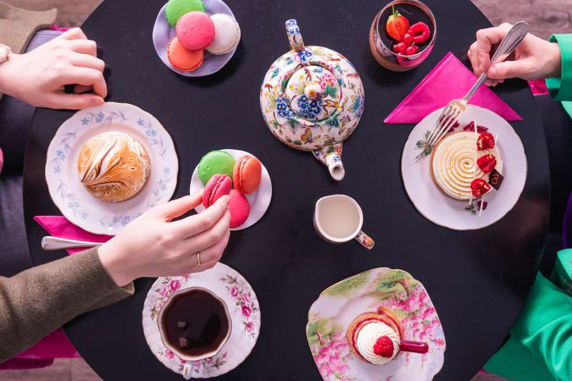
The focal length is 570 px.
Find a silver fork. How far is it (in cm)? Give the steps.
Pixel: (461, 102)
Endpoints: (421, 153), (524, 22)
Span in the image = √((524 - 421)² + (153 - 22)²) = 167 px
Actual span ≈ 20.2 cm
Distance from the camera = focal length · actual span / span in the image = 570 · 20.2 / 167 = 68.9 cm
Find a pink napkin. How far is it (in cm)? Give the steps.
Pixel: (447, 91)
Endpoints: (386, 117), (496, 94)
Span in the image = √((496 - 386)² + (117 - 94)²) = 112 px
Actual span ≈ 14.2 cm
Distance from the camera = focal length · actual span / span in the image = 570 · 14.2 / 112 = 72.3 cm
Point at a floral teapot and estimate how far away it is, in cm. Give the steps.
Pixel: (312, 100)
Endpoints: (289, 20), (337, 180)
Span in the image = √((337 - 289)² + (180 - 20)²) = 167 px
Actual span ≈ 18.5 cm
Distance from the camera = focal length · actual span / span in the image = 570 · 18.5 / 167 = 63.1 cm
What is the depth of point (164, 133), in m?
0.703
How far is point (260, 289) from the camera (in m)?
0.708
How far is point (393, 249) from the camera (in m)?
0.712
